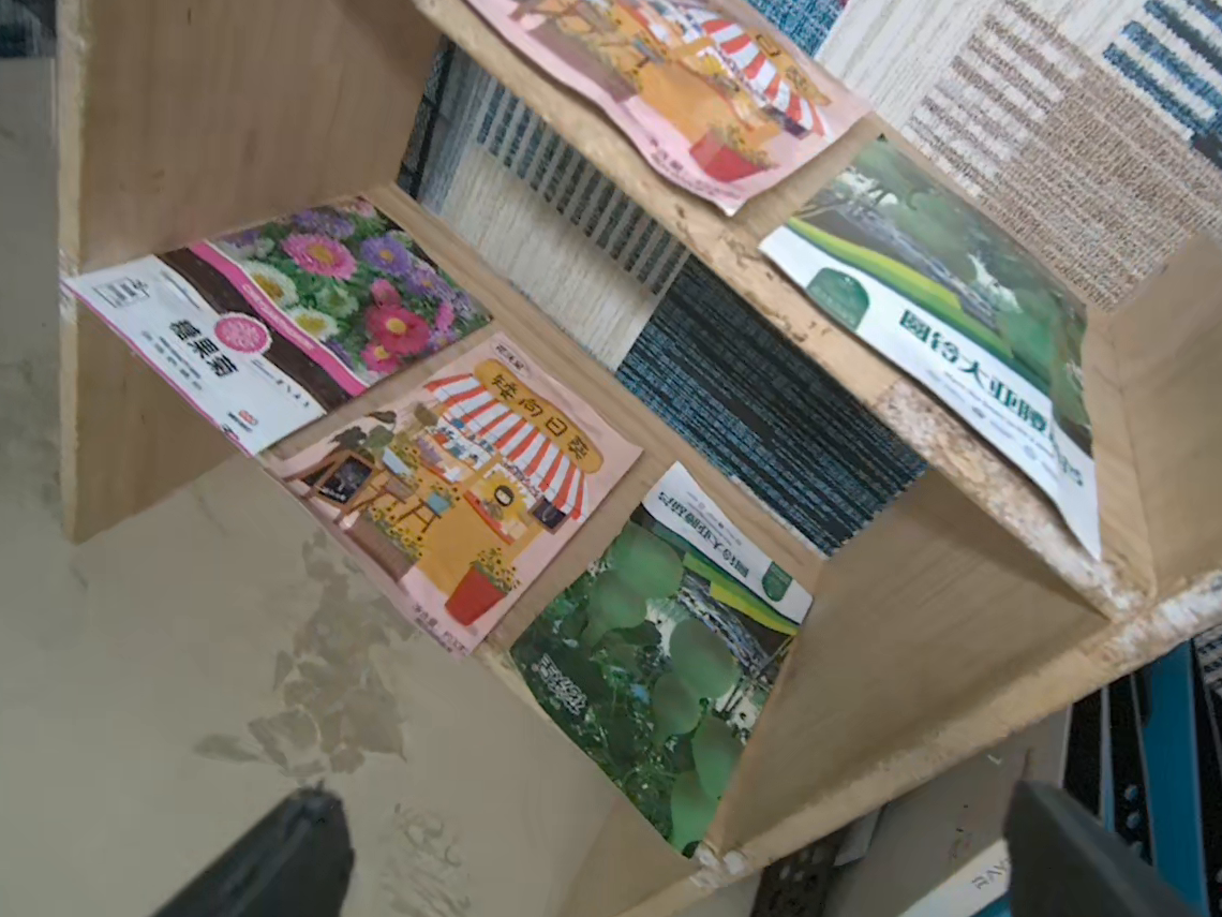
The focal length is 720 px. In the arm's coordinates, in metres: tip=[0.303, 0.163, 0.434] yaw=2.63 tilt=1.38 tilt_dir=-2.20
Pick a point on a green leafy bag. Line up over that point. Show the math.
Green leafy bag: pixel (653, 667)
Going straight down, the gripper lands: below the image
Gap right in the image ≈ 0.097 m
Gap up in the image ≈ 0.164 m
Image right, in the arm's axes = (cos(yaw), sin(yaw)) = (cos(2.63), sin(2.63)) = (-0.872, 0.490)
Image up, in the arm's axes = (-sin(yaw), cos(yaw)) = (-0.490, -0.872)
Move = gap right × image right + gap up × image up = 0.097 × (-0.872, 0.490) + 0.164 × (-0.490, -0.872) = (-0.165, -0.095) m
New position = tip + move = (0.303, 0.163) + (-0.165, -0.095) = (0.138, 0.068) m
Distance to move = √((-0.165)² + (-0.095)²) = 0.190 m
Lined up before the move (within 0.02 m)? 0.190 ≥ 0.02, so no
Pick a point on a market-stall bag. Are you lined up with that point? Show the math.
Market-stall bag: pixel (455, 479)
Going straight down, the gripper lands: below the image
Gap right in the image ≈ -0.021 m
Gap up in the image ≈ 0.220 m
Image right, in the arm's axes = (cos(yaw), sin(yaw)) = (cos(2.63), sin(2.63)) = (-0.872, 0.490)
Image up, in the arm's axes = (-sin(yaw), cos(yaw)) = (-0.490, -0.872)
Move = gap right × image right + gap up × image up = -0.021 × (-0.872, 0.490) + 0.220 × (-0.490, -0.872) = (-0.089, -0.202) m
New position = tip + move = (0.303, 0.163) + (-0.089, -0.202) = (0.214, -0.039) m
Distance to move = √((-0.089)² + (-0.202)²) = 0.221 m
Lined up (within 0.02 m)? 0.221 ≥ 0.02, so no
